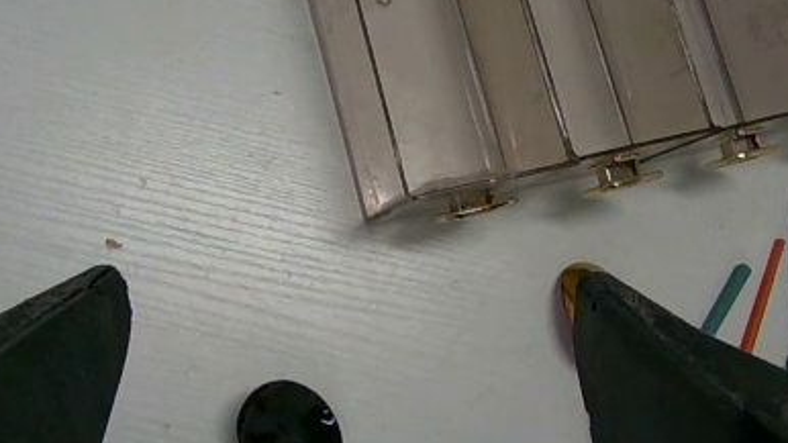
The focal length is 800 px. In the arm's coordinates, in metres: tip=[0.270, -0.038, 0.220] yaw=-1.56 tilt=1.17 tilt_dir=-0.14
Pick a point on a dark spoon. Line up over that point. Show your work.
Dark spoon: at (290, 437)
Spot straight below the gripper: (202, 355)
Gap right in the picture ≈ 0.036 m
Gap up in the picture ≈ -0.033 m
Picture right, in the arm's axes = (cos(yaw), sin(yaw)) = (cos(-1.56), sin(-1.56)) = (0.011, -1.000)
Picture up, in the arm's axes = (-sin(yaw), cos(yaw)) = (1.000, 0.011)
Move = gap right × picture right + gap up × picture up = 0.036 × (0.011, -1.000) + (-0.033) × (1.000, 0.011) = (-0.033, -0.036) m
New position = tip + move = (0.270, -0.038) + (-0.033, -0.036) = (0.237, -0.074) m
Length of the move = √((-0.033)² + (-0.036)²) = 0.049 m
Lined up already (within 0.02 m)? 0.049 ≥ 0.02, so no
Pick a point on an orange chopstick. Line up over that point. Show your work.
Orange chopstick: at (780, 243)
Spot straight below the gripper: (202, 355)
Gap right in the picture ≈ 0.311 m
Gap up in the picture ≈ 0.068 m
Picture right, in the arm's axes = (cos(yaw), sin(yaw)) = (cos(-1.56), sin(-1.56)) = (0.011, -1.000)
Picture up, in the arm's axes = (-sin(yaw), cos(yaw)) = (1.000, 0.011)
Move = gap right × picture right + gap up × picture up = 0.311 × (0.011, -1.000) + 0.068 × (1.000, 0.011) = (0.071, -0.310) m
New position = tip + move = (0.270, -0.038) + (0.071, -0.310) = (0.341, -0.348) m
Length of the move = √(0.071² + (-0.310)²) = 0.318 m
Lined up already (within 0.02 m)? 0.318 ≥ 0.02, so no
